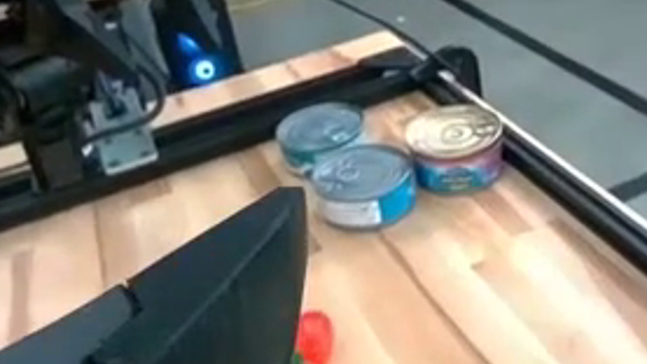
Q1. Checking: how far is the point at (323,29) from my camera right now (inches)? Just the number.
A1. 132.6

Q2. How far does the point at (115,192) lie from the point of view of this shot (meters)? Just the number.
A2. 0.773

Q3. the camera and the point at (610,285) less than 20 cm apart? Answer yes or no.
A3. No.

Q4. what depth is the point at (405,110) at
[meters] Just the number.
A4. 0.793

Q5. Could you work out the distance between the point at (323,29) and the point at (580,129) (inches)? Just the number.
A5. 56.2

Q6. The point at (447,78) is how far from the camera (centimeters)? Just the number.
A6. 80.0

